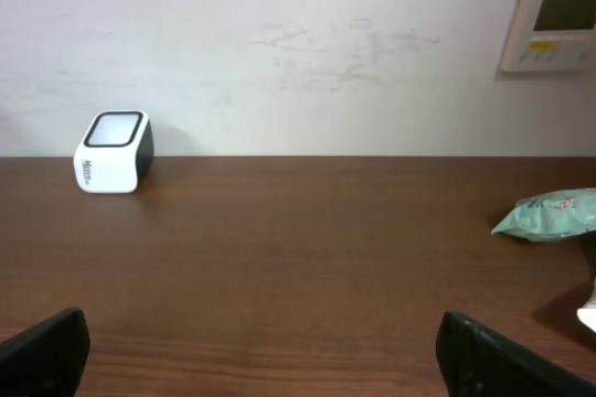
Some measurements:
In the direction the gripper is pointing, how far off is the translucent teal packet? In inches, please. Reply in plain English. About 10.6 inches, forward only.
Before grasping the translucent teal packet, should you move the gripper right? Yes.
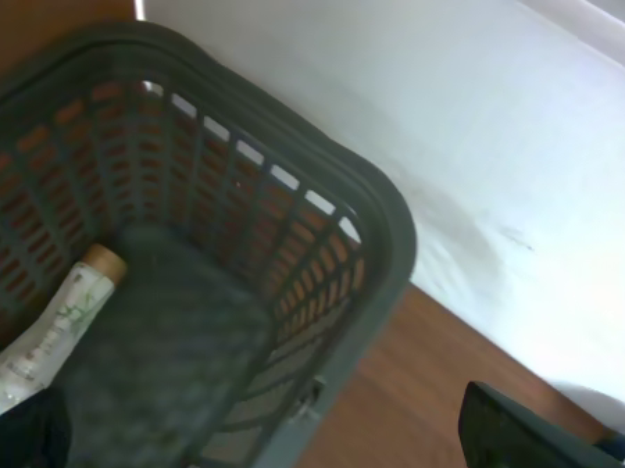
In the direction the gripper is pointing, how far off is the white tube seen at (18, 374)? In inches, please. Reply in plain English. About 10.0 inches, forward only.
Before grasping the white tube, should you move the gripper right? No.
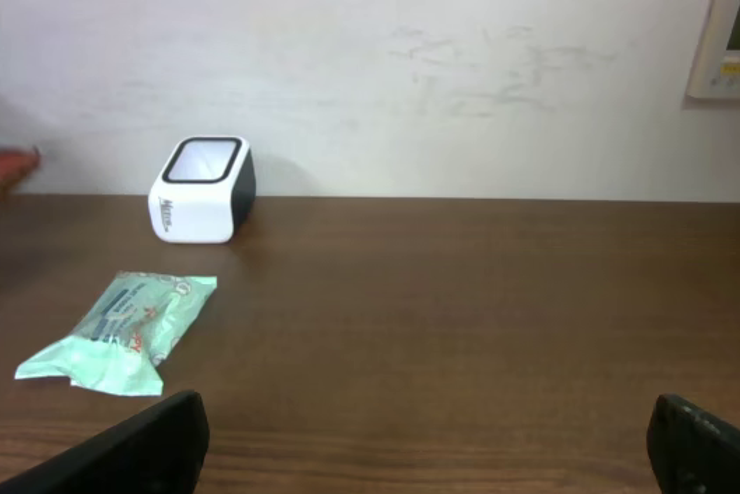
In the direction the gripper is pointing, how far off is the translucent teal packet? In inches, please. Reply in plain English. About 7.5 inches, forward only.
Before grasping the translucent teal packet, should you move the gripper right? No.
